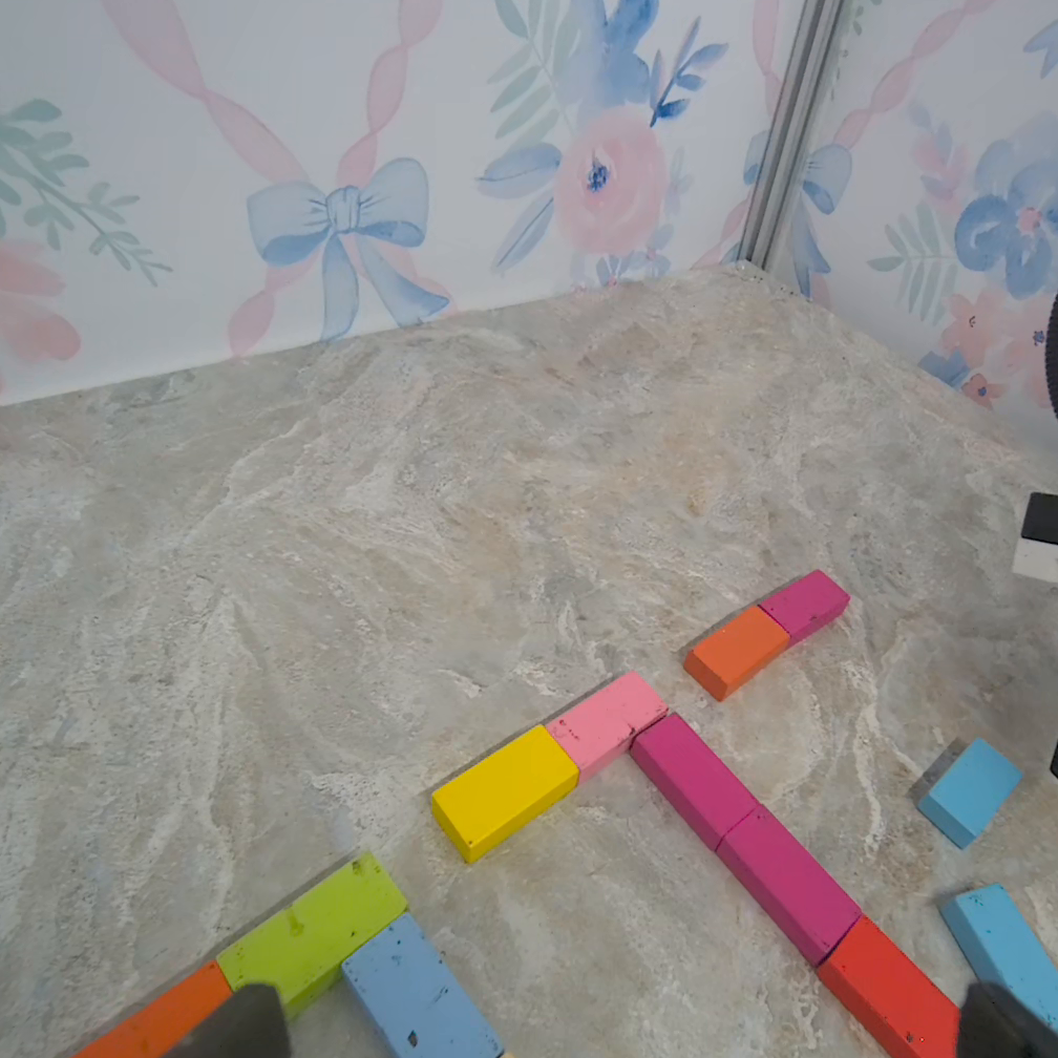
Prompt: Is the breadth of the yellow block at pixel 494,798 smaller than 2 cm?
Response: no

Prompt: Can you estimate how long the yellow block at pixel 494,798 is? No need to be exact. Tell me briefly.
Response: Estimated 6 cm.

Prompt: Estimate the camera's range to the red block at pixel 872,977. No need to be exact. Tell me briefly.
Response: 29 cm.

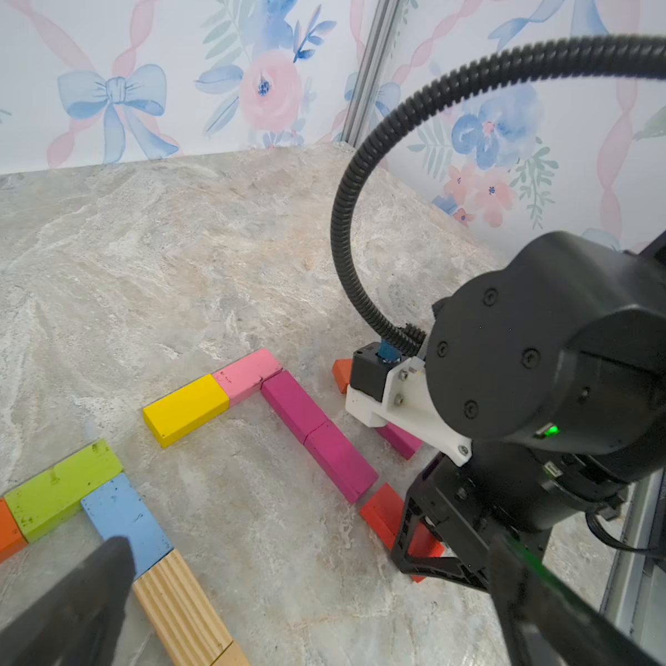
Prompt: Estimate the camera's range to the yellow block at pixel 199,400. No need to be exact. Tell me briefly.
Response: 29 cm.

